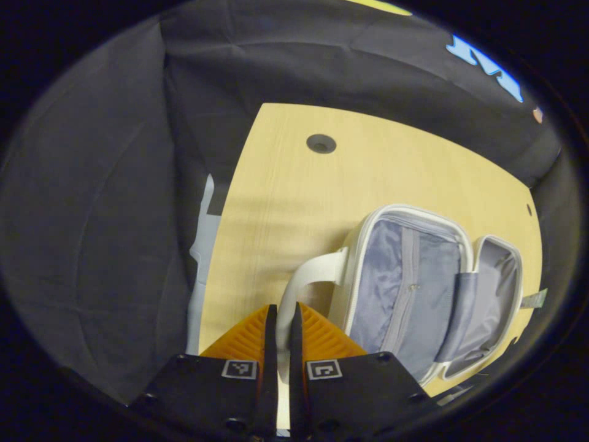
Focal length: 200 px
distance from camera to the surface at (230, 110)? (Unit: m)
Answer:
approximately 0.721 meters
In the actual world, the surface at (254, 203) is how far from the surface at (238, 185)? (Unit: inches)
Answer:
approximately 2.2 inches
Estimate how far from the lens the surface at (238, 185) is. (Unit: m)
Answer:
approximately 0.365 meters
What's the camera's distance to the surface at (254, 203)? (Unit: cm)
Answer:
approximately 35.3 centimeters
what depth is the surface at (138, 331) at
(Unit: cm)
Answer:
approximately 49.1 centimeters
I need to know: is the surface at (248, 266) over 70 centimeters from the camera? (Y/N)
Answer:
N
